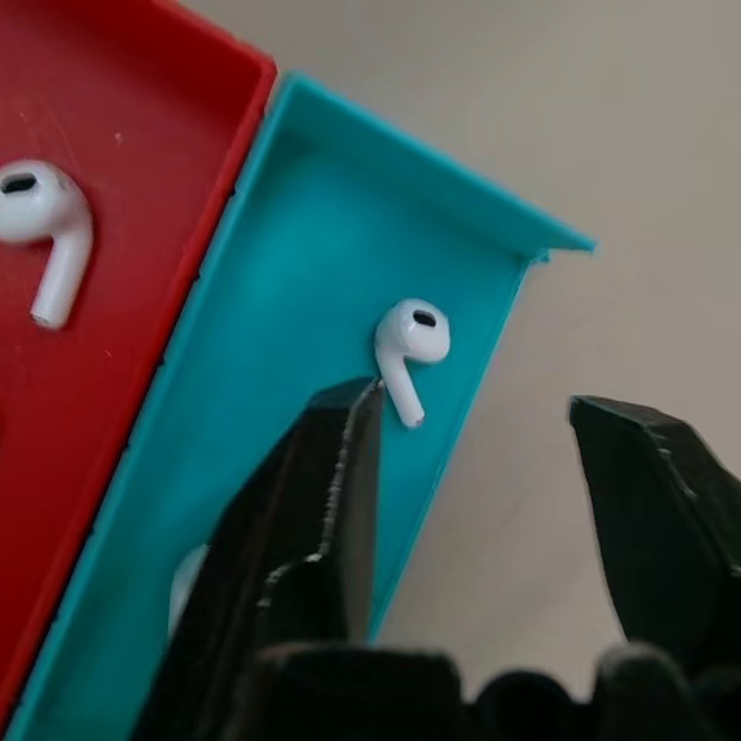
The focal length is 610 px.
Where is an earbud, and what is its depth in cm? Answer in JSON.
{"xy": [412, 338], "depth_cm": 14.2}
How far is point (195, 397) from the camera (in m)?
0.138
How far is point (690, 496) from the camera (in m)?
0.069
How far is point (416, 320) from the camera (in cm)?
14.6
